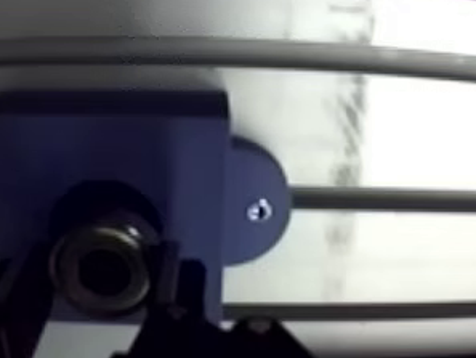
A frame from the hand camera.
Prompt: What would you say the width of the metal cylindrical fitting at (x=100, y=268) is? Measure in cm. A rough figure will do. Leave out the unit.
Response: 3

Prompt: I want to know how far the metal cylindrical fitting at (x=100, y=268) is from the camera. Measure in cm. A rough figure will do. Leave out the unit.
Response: 18

